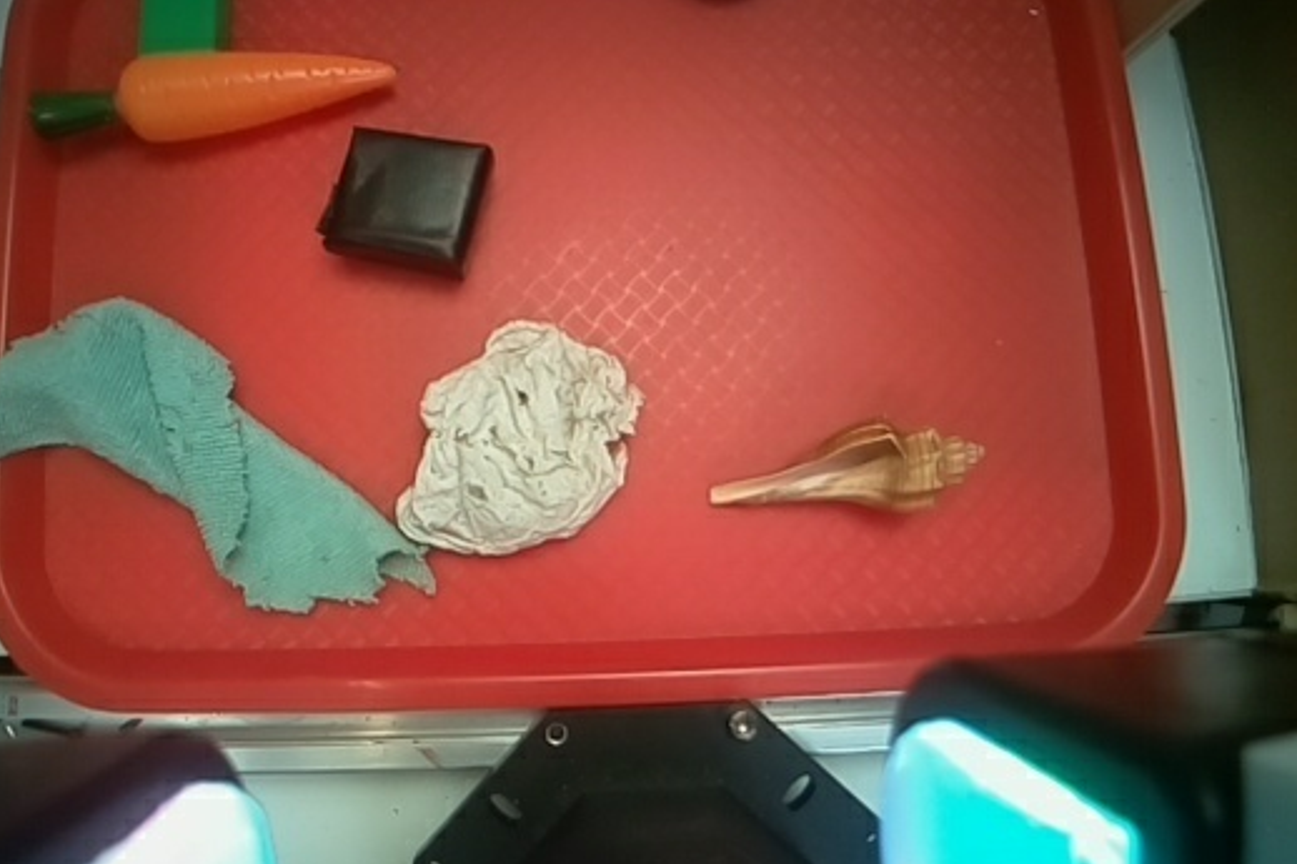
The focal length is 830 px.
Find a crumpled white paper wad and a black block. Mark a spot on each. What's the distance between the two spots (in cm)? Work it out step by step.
Crumpled white paper wad: pixel (527, 439), depth ≈ 26.6 cm
Black block: pixel (409, 204), depth ≈ 27.5 cm
Offset across the image ≈ 8.9 cm
Depth offset = 27.5 − 26.6 = 0.9 cm
Straight-line distance = √(offset across the image² + depth offset²) = √(8.9² + 0.9²) = 8.9 cm
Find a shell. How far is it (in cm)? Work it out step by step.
Pixel: (862, 469)
Edges: (845, 502), (848, 432)
Size in the image = √((848 − 845)² + (502 − 432)²) = 70 px
Physical size ≈ 2.3 cm
Depth = focal length × physical size ÷ size in the image = 830 × 2.3 ÷ 70 = 27.3 cm
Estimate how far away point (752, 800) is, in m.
0.260
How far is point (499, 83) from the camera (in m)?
0.298
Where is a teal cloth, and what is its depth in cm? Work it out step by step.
Pixel: (174, 449)
Edges: (5, 352), (435, 585)
Size in the image = √((435 − 5)² + (585 − 352)²) = 489 px
Physical size ≈ 17.2 cm
Depth = focal length × physical size ÷ size in the image = 830 × 17.2 ÷ 489 = 29.2 cm
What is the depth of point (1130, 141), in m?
0.286
